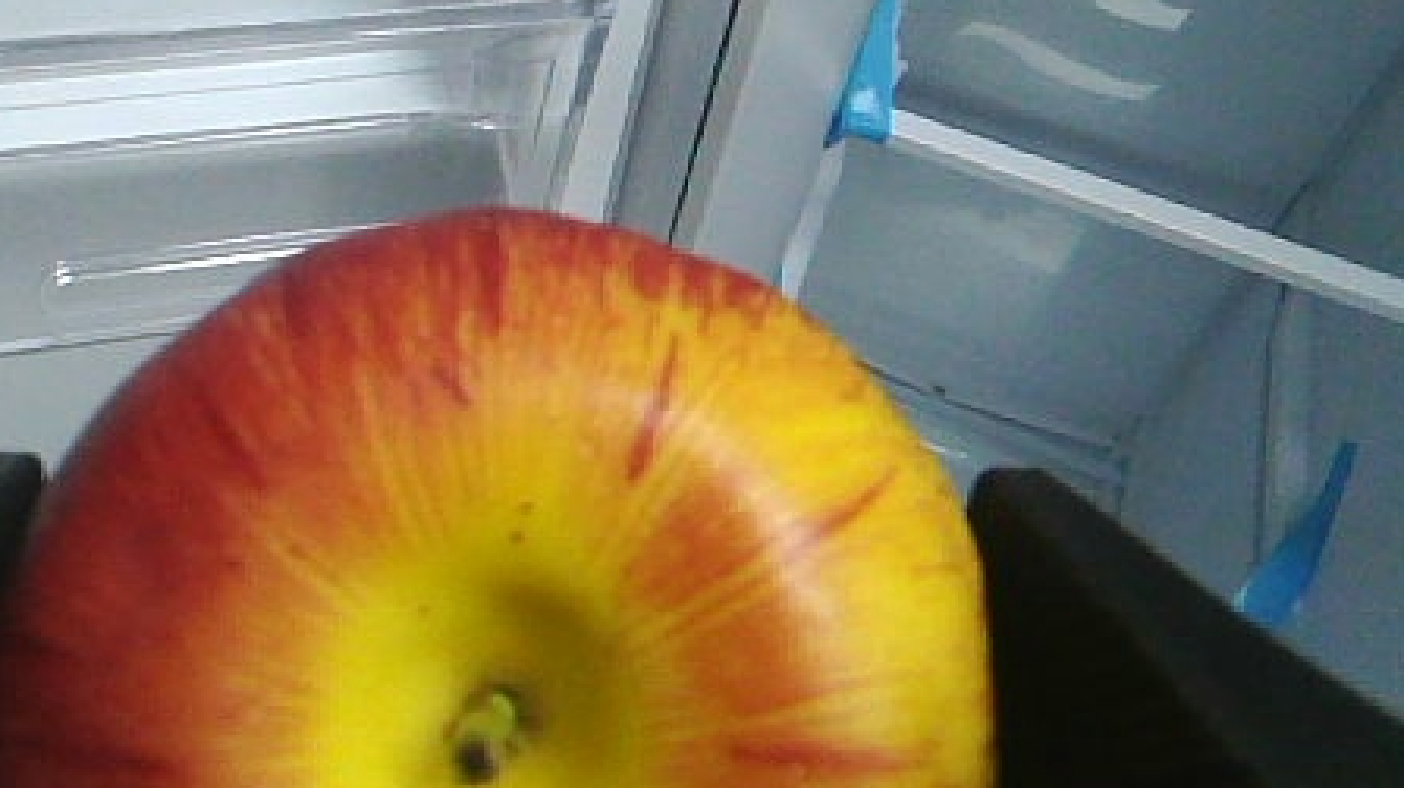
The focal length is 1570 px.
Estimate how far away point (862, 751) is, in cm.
9.4
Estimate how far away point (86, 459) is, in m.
0.103
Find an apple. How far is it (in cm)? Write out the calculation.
Location: (494, 620)
Endpoints: (4, 599), (981, 599)
Apparent size = 981 - 4 = 977 px
Physical size: about 6.3 cm
Depth = focal length * physical size / apparent size = 1570 * 6.3 / 977 = 10.1 cm
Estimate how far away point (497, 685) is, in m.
0.098
